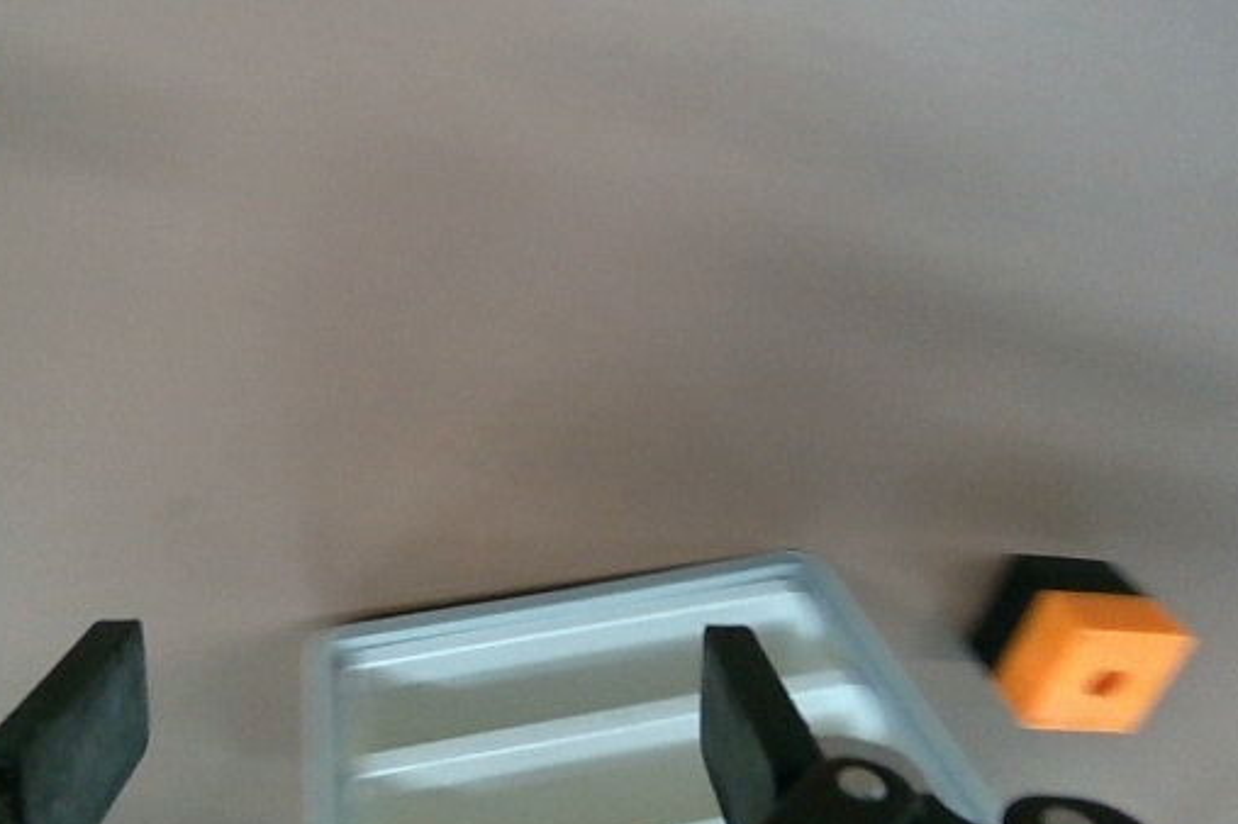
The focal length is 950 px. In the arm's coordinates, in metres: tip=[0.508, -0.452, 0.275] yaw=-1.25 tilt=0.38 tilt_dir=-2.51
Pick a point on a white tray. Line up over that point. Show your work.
White tray: at (505, 747)
Where the gripper would land: (378, 189)
Error right in the image ≈ 0.041 m
Error up in the image ≈ -0.257 m
Image right, in the arm's axes = (cos(yaw), sin(yaw)) = (cos(-1.25), sin(-1.25)) = (0.315, -0.949)
Image up, in the arm's axes = (-sin(yaw), cos(yaw)) = (0.949, 0.315)
Move = error right × image right + error up × image up = 0.041 × (0.315, -0.949) + (-0.257) × (0.949, 0.315) = (-0.231, -0.120) m
Target = tip + move = (0.508, -0.452) + (-0.231, -0.120) = (0.277, -0.572) m
Distance to move = √((-0.231)² + (-0.120)²) = 0.260 m
Lined up already (within 0.02 m)? 0.260 ≥ 0.02, so no
